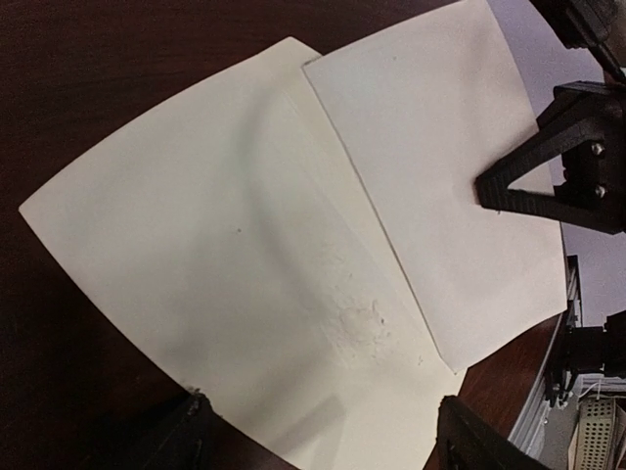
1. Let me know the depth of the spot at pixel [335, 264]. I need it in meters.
0.137 m
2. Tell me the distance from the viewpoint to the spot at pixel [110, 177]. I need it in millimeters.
87 mm
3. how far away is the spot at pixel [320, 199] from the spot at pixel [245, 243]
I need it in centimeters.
3.9 cm
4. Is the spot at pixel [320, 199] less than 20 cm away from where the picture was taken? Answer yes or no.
yes
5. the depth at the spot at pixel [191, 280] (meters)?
0.100 m
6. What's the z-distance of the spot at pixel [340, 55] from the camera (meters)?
0.132 m
